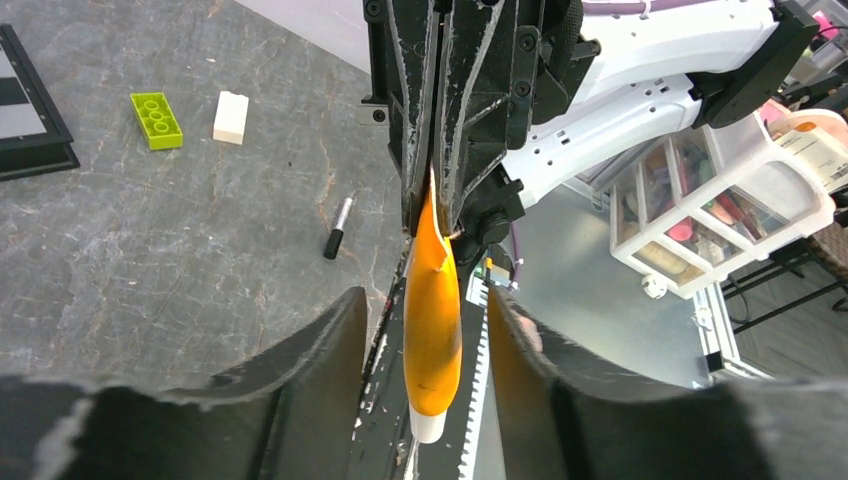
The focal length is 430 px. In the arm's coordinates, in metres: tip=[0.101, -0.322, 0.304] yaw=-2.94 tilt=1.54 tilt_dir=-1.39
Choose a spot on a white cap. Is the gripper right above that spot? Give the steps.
White cap: at (428, 425)
Where the gripper would land: (290, 458)
Offset right in the picture ≈ 0.020 m
Offset up in the picture ≈ -0.030 m (measured parallel to the ground, though from here the point appears above the landing spot)
Picture right, in the arm's axes = (cos(yaw), sin(yaw)) = (cos(-2.94), sin(-2.94)) = (-0.980, -0.200)
Picture up, in the arm's axes = (-sin(yaw), cos(yaw)) = (0.200, -0.980)
Move = offset right · picture right + offset up · picture up = 0.020 · (-0.980, -0.200) + (-0.030) · (0.200, -0.980) = (-0.026, 0.025) m
New position = tip + move = (0.101, -0.322) + (-0.026, 0.025) = (0.075, -0.297) m
Length of the move = √((-0.026)² + 0.025²) = 0.036 m
Lined up (within 0.02 m)? 0.036 ≥ 0.02, so no
